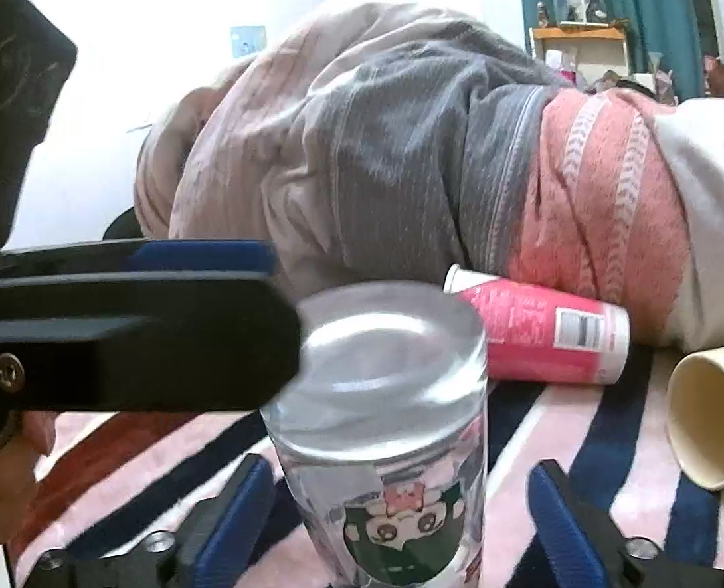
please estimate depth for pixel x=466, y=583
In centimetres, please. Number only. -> 10.0
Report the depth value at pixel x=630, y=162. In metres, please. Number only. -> 0.218
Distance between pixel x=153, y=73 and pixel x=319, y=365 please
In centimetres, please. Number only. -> 252.5
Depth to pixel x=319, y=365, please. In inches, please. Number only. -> 3.4
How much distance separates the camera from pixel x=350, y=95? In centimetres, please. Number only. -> 30.0
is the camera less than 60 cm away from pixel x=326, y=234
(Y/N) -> Y
